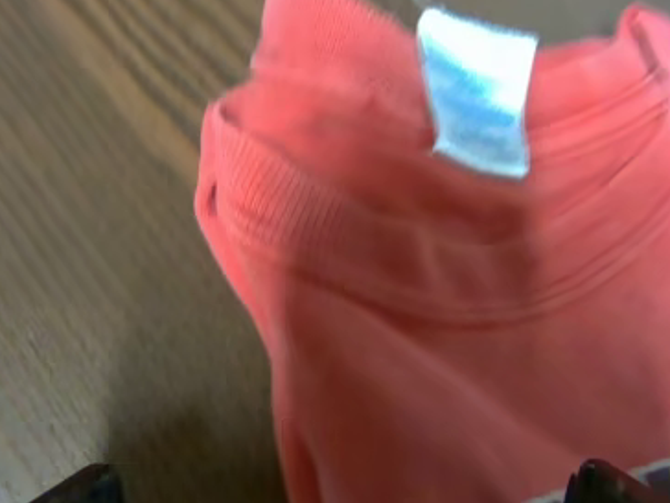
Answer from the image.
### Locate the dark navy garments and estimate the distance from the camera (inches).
I can't tell, because I don't see any dark navy garments.

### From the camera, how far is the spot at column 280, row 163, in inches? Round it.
5 inches or so.

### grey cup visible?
no

